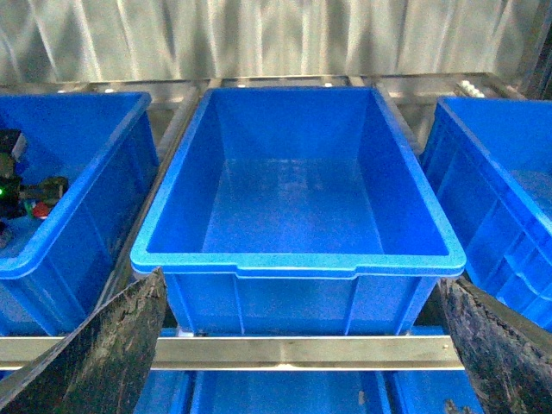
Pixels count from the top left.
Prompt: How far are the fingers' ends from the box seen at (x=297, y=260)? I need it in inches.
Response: 9.8 inches

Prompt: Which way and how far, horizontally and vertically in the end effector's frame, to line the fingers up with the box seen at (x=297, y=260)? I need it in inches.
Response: 0.5 inches to the right and 5.8 inches down

